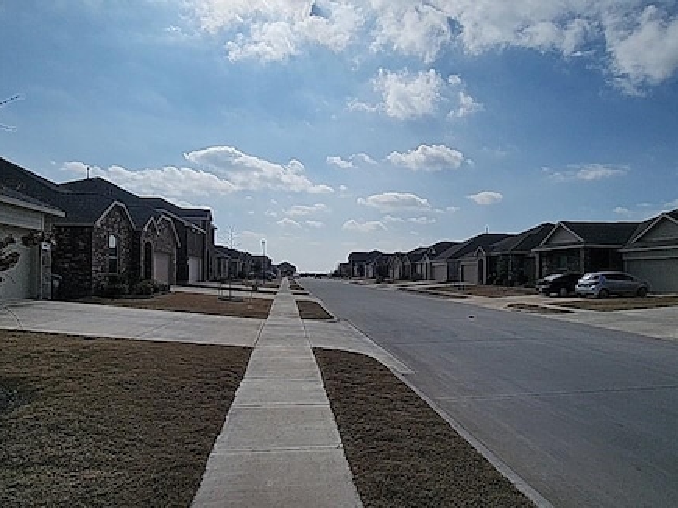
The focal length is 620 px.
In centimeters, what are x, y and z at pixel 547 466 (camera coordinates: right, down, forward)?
(190, 193, 564)

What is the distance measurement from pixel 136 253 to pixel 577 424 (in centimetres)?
2823

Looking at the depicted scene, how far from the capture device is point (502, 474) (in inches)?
204

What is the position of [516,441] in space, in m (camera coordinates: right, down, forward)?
(1.86, 1.96, 6.49)

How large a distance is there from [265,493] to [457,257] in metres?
64.1

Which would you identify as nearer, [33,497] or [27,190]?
[33,497]

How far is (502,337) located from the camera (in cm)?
1620

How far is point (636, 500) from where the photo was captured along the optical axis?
4.77 meters

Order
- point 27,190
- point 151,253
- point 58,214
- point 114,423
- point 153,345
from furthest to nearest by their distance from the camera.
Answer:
point 151,253 > point 27,190 > point 58,214 > point 153,345 > point 114,423

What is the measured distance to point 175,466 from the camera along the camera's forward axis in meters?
5.13

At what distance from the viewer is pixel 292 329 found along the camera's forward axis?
17.2 m

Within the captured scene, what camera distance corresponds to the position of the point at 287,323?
62.4 feet

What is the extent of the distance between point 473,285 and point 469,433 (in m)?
49.3

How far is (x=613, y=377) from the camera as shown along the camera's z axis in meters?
10.1

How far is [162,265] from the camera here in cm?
3804

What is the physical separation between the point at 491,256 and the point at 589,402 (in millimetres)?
49944

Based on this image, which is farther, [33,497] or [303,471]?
[303,471]

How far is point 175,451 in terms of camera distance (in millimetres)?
5556

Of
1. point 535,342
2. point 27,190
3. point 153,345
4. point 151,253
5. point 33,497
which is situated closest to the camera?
point 33,497

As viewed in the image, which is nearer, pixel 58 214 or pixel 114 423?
pixel 114 423

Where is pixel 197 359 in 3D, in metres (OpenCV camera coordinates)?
(-2.43, 1.81, 10.67)

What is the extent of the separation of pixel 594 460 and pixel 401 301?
2886cm

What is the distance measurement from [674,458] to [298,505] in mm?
3680
